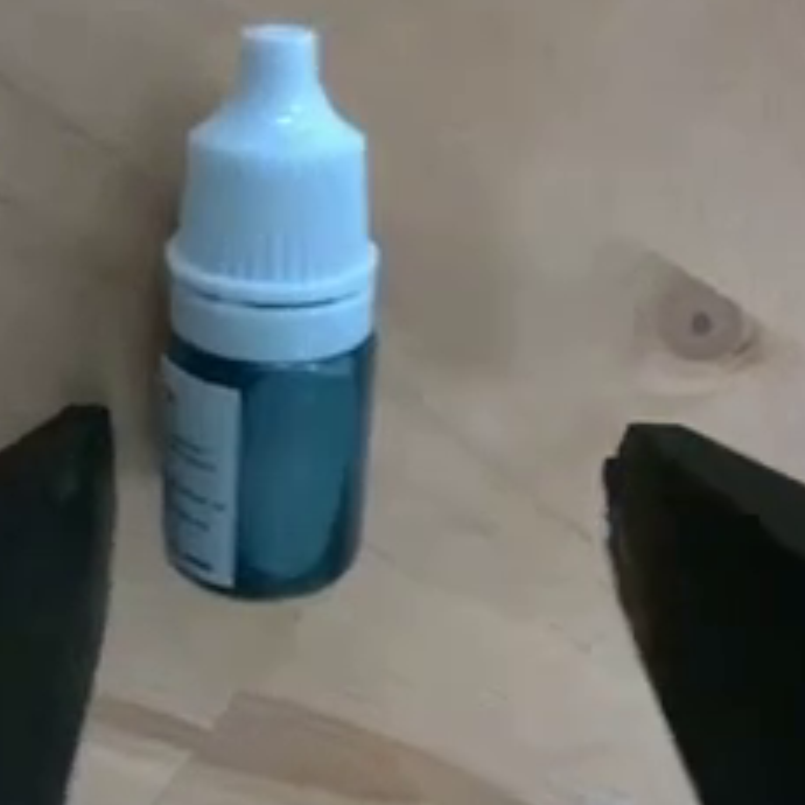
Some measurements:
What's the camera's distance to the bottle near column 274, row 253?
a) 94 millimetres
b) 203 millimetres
a
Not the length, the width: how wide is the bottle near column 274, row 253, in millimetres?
17 millimetres
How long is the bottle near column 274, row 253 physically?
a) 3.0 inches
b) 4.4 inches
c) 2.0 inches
c
